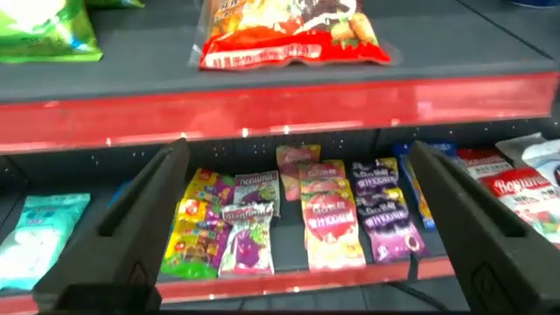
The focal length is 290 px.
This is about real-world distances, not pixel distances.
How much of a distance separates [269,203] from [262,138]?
0.551ft

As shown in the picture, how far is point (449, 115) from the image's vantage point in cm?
26.7

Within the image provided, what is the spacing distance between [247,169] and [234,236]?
213 millimetres

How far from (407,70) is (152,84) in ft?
0.74

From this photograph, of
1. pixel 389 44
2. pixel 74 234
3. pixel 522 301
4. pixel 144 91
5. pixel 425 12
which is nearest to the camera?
pixel 522 301

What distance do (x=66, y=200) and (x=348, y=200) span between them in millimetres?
630

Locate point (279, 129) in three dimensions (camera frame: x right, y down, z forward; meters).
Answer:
(0.000, -0.030, 0.256)

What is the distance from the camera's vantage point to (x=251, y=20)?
0.26m

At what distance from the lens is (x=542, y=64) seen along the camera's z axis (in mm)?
267

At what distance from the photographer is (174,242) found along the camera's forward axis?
0.57 m

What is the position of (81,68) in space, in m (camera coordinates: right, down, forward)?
(-0.189, -0.090, 0.273)

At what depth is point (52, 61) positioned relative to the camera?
0.28 metres

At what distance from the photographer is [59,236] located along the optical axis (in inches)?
22.12

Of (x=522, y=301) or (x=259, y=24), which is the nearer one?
(x=522, y=301)

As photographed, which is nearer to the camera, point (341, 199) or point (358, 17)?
point (358, 17)

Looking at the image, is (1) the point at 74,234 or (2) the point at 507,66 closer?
(2) the point at 507,66

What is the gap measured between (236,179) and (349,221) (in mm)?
282

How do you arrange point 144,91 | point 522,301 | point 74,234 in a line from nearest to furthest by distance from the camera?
1. point 522,301
2. point 144,91
3. point 74,234

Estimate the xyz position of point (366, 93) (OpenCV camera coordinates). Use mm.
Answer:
(76, -61, 252)

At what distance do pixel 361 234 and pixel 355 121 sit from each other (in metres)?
0.40

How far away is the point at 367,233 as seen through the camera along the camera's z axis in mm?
594

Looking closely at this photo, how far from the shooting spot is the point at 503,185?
2.105ft

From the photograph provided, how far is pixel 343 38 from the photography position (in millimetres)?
261
